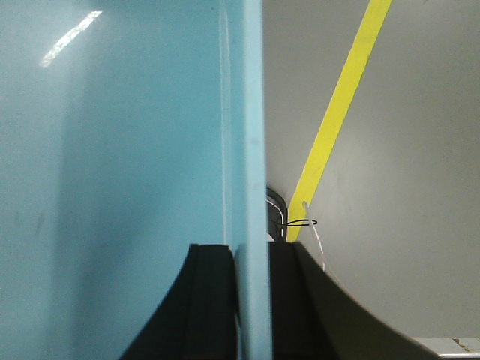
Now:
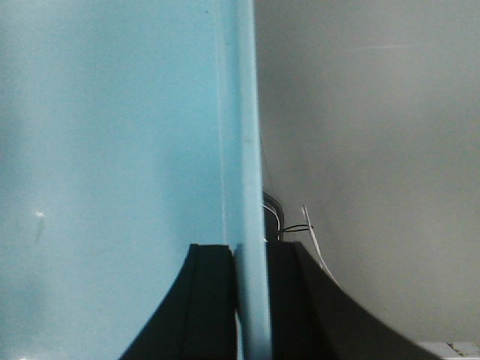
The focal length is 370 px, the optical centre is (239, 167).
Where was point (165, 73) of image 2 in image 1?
[161, 41]
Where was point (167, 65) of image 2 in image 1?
[163, 33]
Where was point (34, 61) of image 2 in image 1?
[25, 30]
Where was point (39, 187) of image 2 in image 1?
[30, 161]
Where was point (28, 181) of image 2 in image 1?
[18, 155]
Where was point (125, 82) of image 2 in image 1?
[119, 51]
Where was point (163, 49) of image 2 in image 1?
[159, 16]
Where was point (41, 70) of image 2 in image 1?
[32, 39]
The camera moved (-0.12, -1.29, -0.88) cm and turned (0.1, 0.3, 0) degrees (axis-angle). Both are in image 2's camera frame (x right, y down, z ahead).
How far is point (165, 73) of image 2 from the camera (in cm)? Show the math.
Match in image 1: (161, 41)
Lens distortion: small
Corrected for the turn = (161, 41) rotated by (-0.1, -0.3, 0) degrees = (159, 42)
Parallax in y = 42 - 73 = -31 px
Pixels from centre = 42 - 167 = -125 px
Depth = (focal length * move down - pixels from centre * move ahead) / parallax = (370 * (-1.29) - (-125) * (-0.88)) / (-31) = (-477.3 - 110) / (-31) = -587.3 / (-31) = 18.9 cm
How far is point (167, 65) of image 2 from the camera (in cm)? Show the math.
Match in image 1: (163, 33)
Lens distortion: small
Corrected for the turn = (163, 33) rotated by (-0.1, -0.3, 0) degrees = (161, 34)
Parallax in y = 34 - 65 = -31 px
Pixels from centre = 34 - 167 = -133 px
Depth = (focal length * move down - pixels from centre * move ahead) / parallax = (370 * (-1.29) - (-133) * (-0.88)) / (-31) = (-477.3 - 117.04) / (-31) = -594.34 / (-31) = 19.2 cm
